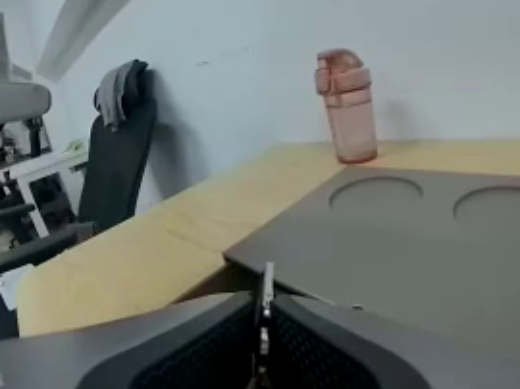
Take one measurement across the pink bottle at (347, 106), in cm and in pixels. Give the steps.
Actual size ≈ 7.8 cm
Endpoints: (324, 109), (372, 104)
Size in the image = √((372 - 324)² + (109 - 104)²) = 48 px
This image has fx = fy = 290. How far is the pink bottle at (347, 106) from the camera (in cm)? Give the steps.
Distance = focal length · actual size / size in the image = 290 · 7.8 / 48 = 47.1 cm
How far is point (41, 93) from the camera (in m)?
0.174
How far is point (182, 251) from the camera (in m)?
0.321
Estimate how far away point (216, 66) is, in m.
0.817
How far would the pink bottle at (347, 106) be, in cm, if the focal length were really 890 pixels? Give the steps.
Distance = focal length · actual size / size in the image = 890 · 7.8 / 48 = 144.6 cm
